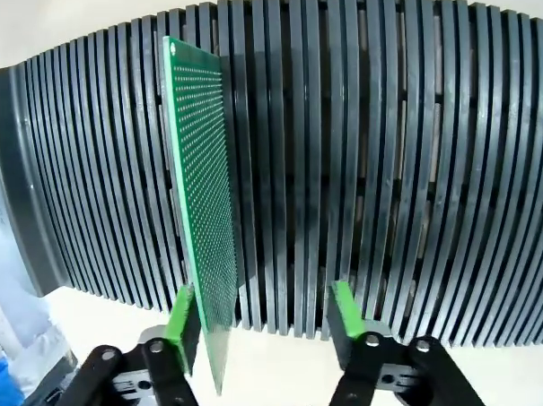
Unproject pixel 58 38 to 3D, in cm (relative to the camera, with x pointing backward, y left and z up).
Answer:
(-17.0, 14.7, 11.6)

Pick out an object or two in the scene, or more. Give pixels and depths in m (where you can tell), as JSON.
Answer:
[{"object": "rack", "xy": [383, 168], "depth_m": 0.136}, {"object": "PCB", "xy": [205, 213]}]

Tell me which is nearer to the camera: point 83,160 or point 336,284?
point 336,284

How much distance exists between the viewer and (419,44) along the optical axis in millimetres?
115

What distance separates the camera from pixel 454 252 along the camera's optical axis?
0.14 meters

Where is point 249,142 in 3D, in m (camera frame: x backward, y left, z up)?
(-0.147, 0.010, 0.028)

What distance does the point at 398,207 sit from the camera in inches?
5.61

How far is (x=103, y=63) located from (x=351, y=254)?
0.539 ft

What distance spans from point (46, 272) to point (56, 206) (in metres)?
0.06

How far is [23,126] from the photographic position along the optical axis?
17.6 centimetres

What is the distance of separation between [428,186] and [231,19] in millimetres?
118

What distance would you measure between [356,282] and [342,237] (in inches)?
1.13

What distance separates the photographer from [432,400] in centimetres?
7.7

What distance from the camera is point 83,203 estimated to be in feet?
0.61

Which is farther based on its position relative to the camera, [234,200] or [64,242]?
[64,242]

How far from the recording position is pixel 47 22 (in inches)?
6.59

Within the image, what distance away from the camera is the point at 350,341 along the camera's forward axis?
10.2cm
